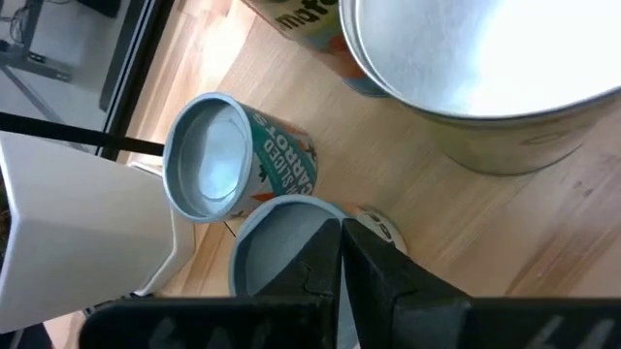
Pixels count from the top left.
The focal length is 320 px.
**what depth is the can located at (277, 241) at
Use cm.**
14.2 cm

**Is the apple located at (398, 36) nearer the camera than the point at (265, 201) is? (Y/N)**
can't see any apple

